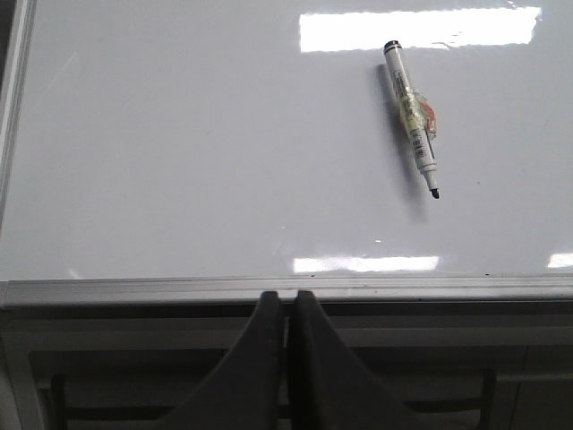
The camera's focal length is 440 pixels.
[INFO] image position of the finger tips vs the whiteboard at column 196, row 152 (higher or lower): lower
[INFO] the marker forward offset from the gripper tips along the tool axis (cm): 25.0
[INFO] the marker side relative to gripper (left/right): right
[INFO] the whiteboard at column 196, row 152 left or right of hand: left
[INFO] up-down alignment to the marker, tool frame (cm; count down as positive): -0.5
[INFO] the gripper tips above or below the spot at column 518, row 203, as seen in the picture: below
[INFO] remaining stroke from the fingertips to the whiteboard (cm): 25.5
